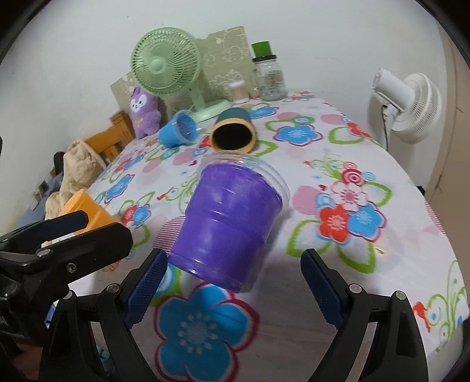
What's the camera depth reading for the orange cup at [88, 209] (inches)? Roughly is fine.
7 inches
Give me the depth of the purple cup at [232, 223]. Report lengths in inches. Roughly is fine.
4 inches
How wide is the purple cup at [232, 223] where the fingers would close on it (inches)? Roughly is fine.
2 inches
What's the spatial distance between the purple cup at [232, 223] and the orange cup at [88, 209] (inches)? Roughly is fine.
8 inches
